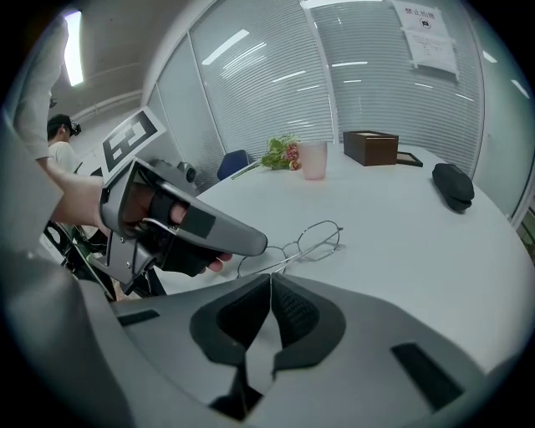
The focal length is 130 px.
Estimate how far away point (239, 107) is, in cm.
88.7
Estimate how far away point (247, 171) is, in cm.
58.2
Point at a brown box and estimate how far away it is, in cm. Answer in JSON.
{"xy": [369, 147], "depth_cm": 30.1}
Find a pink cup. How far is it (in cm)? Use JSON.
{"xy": [314, 159], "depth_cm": 28.6}
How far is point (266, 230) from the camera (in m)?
0.21
